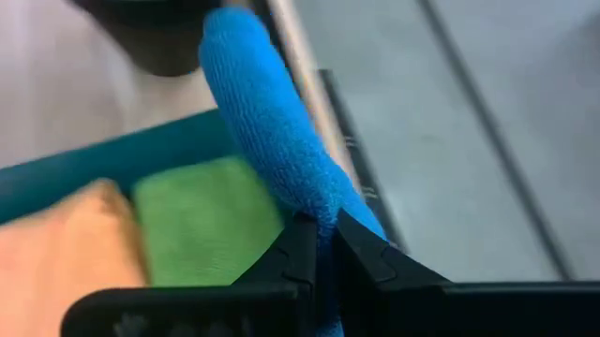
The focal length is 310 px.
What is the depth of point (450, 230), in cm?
113.6
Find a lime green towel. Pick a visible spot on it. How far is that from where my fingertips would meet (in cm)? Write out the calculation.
Where the fingertips would meet: pixel (327, 220), depth ~ 10.9 cm
Lime green towel: pixel (211, 221), depth ~ 18.7 cm
Ahead = object depth - fingertip depth = 18.7 - 10.9 = 7.8 cm
Right of the fingertips ~ -6.4 cm
Down from the fingertips ~ 1.4 cm
Total distance = sqrt(ahead**2 + right**2 + down**2) = sqrt(7.8**2 + (-6.4)**2 + 1.4**2) = 10.2 cm
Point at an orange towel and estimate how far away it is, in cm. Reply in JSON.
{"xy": [69, 246], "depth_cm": 16.9}
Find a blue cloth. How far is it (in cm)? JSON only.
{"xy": [259, 102], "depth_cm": 10.8}
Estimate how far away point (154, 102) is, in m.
0.254
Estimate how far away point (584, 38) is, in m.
1.602
